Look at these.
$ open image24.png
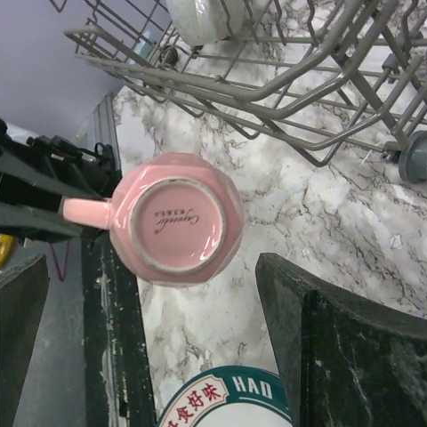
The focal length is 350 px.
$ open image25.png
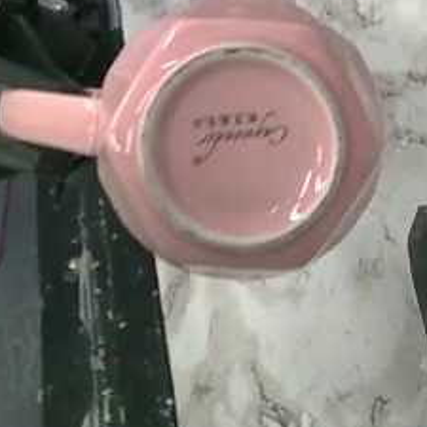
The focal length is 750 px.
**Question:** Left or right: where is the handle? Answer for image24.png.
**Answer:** Left

